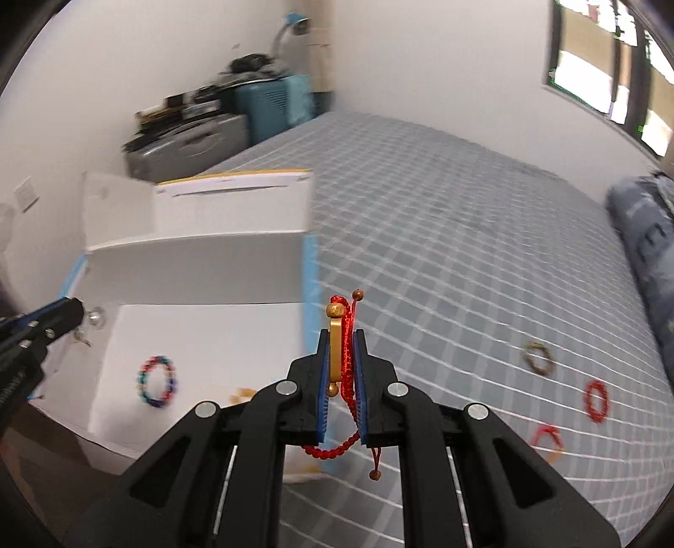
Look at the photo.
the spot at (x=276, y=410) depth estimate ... 0.06m.
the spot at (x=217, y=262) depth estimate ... 0.28m.
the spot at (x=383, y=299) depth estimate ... 0.37m.
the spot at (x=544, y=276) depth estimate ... 0.45m.
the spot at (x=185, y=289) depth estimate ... 0.31m.
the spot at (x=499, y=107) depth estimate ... 0.76m.
